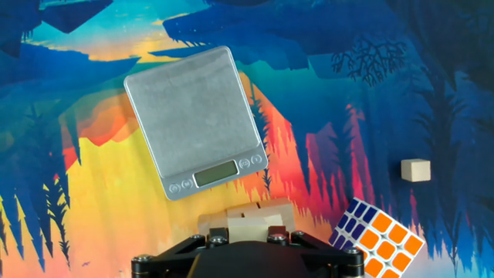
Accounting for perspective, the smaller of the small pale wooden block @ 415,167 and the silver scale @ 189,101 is the small pale wooden block.
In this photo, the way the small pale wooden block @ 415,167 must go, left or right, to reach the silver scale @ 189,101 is left.
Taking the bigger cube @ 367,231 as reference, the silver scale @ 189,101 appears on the left side in the photo.
